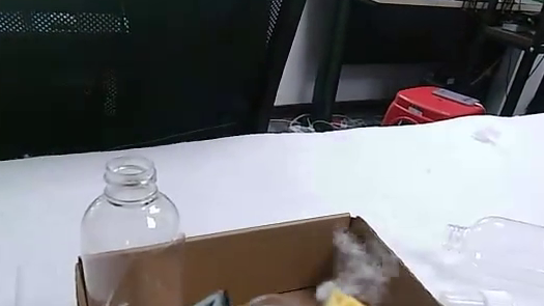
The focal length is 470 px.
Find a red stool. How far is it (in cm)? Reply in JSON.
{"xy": [424, 104], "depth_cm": 156.3}
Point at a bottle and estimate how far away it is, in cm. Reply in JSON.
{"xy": [132, 230], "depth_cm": 20.0}
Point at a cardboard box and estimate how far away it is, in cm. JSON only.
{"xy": [283, 257], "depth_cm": 27.9}
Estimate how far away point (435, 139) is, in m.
0.509
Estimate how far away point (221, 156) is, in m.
0.441
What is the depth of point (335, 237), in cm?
28.7
